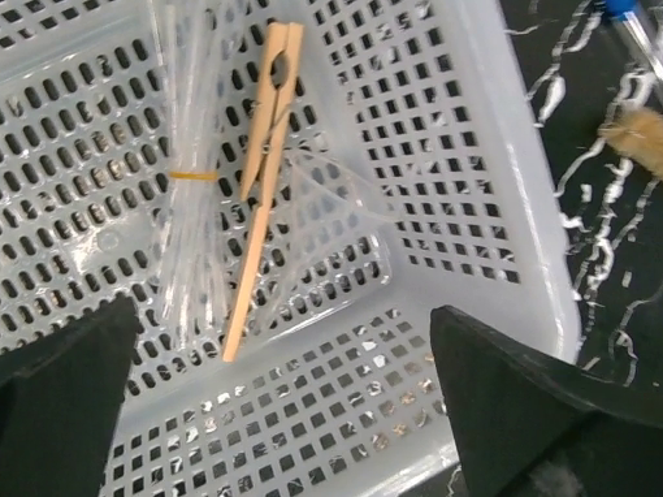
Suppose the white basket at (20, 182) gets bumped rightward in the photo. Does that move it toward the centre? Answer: yes
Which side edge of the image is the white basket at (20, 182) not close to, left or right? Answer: right
